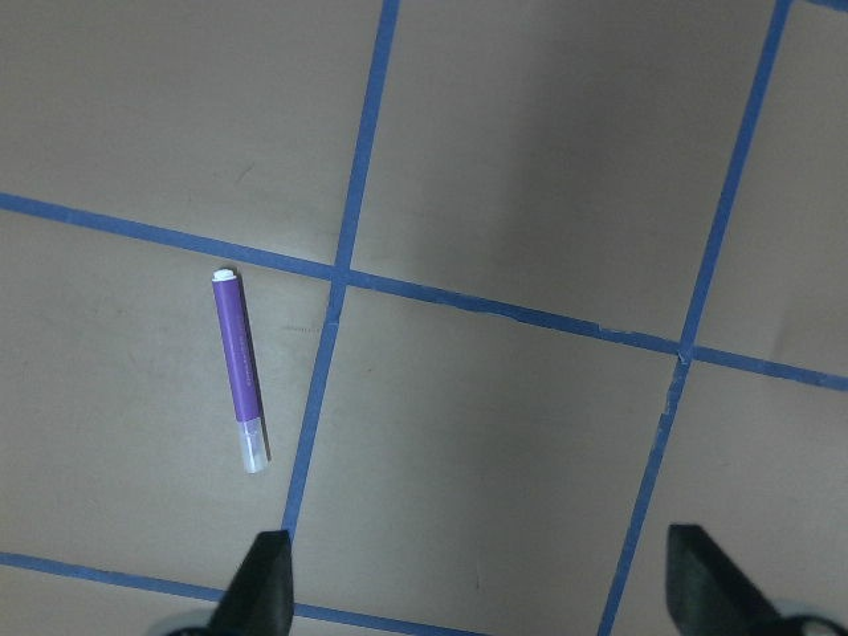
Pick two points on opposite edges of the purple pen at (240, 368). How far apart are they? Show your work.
Physical span ~ 13.6 cm
Endpoints: (223, 269), (259, 471)
Apparent span = sqrt((259 - 223)**2 + (471 - 269)**2) = 205 px
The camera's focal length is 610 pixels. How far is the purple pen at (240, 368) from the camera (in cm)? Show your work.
Depth = focal length * physical span / apparent span = 610 * 13.6 / 205 = 40.5 cm
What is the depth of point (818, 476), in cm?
44.7
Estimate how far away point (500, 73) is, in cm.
38.5
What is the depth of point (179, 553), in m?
0.43
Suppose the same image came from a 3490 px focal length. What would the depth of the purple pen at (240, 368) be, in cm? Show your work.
Depth = focal length * physical span / apparent span = 3490 * 13.6 / 205 = 231.5 cm
